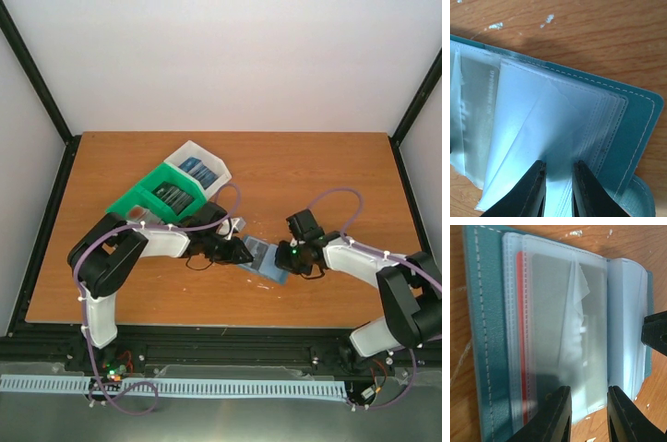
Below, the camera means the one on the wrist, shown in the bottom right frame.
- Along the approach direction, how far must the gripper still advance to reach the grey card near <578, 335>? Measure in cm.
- Estimated 1.8 centimetres.
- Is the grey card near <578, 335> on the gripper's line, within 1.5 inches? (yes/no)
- Yes.
